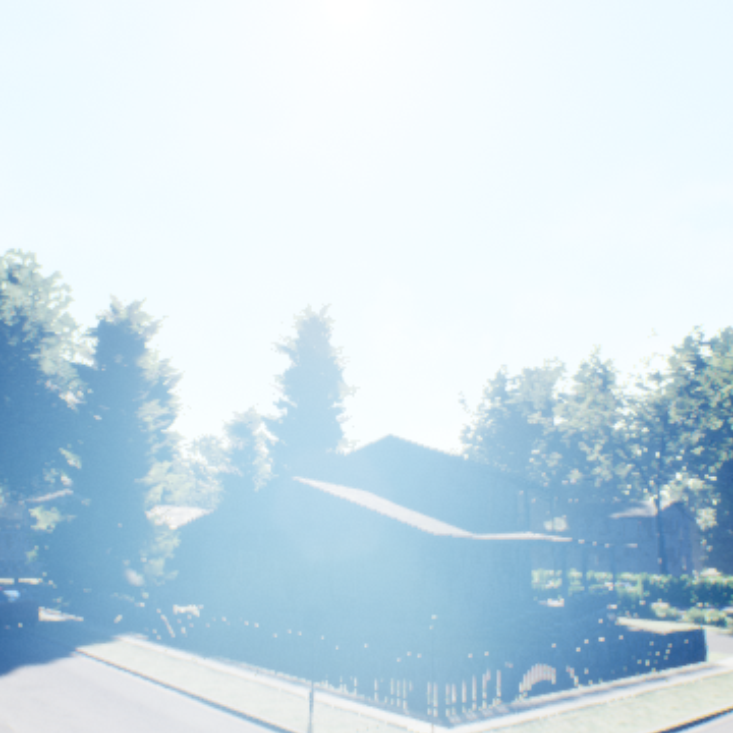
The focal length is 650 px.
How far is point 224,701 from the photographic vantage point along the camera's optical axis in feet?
49.0

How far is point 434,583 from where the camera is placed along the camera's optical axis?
2740 cm

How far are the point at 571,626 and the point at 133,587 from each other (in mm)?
19558

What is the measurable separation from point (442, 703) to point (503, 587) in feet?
75.2

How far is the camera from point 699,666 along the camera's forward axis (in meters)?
22.9

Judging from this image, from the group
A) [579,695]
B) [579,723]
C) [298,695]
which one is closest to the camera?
[579,723]

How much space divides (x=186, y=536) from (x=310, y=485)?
23830 mm

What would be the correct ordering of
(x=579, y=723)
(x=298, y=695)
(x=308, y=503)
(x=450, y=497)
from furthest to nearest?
1. (x=450, y=497)
2. (x=308, y=503)
3. (x=298, y=695)
4. (x=579, y=723)

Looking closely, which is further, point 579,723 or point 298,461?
point 298,461

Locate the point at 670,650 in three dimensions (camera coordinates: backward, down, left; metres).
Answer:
(-22.70, 9.99, -10.47)

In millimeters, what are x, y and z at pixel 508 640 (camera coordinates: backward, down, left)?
(-28740, 12343, -6199)

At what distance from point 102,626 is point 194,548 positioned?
64.7ft

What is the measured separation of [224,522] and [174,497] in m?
33.5

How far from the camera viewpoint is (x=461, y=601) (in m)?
30.1

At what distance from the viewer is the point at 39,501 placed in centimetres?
7436

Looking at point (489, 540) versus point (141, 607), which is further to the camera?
point (489, 540)

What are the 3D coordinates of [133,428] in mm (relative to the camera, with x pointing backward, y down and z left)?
(-30551, 3166, 11247)

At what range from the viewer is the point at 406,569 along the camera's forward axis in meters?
25.0

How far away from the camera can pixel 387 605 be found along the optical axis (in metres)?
24.8

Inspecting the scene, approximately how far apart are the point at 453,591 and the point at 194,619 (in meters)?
12.0

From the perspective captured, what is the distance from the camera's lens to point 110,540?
30271 mm

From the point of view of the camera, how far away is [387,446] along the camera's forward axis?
37673mm

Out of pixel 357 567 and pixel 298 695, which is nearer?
pixel 298 695
